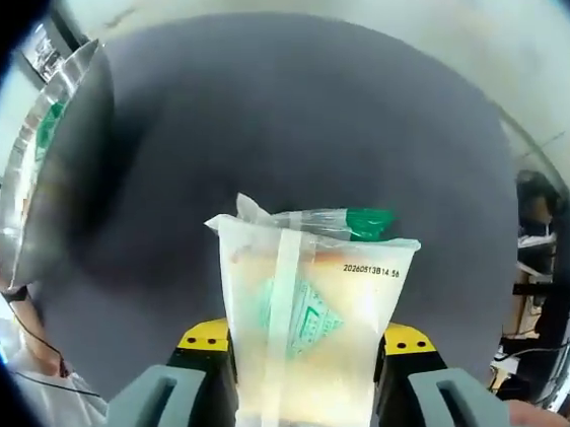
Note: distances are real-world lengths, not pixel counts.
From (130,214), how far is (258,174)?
4.49 inches

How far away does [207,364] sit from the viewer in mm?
61

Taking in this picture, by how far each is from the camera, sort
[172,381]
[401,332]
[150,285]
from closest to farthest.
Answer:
[172,381], [401,332], [150,285]

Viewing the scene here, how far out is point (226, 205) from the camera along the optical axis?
0.151 meters

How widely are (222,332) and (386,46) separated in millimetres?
366

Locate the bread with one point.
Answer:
[308,348]

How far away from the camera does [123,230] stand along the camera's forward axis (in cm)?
14.2

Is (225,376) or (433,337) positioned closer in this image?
(225,376)

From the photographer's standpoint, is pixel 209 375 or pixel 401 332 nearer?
pixel 209 375

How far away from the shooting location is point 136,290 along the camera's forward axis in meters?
0.132

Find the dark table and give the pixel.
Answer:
(300,114)

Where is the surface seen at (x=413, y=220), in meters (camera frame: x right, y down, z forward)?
(0.107, 0.005, 0.157)

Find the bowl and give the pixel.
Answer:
(43,148)

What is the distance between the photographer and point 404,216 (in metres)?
0.157

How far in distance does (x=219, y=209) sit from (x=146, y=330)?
117mm

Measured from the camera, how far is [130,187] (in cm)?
15.0

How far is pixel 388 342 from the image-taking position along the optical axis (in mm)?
73

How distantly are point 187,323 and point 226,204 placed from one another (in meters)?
0.093

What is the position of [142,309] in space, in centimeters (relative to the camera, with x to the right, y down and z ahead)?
(-11.5, 7.4, 12.9)

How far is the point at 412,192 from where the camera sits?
0.163 m
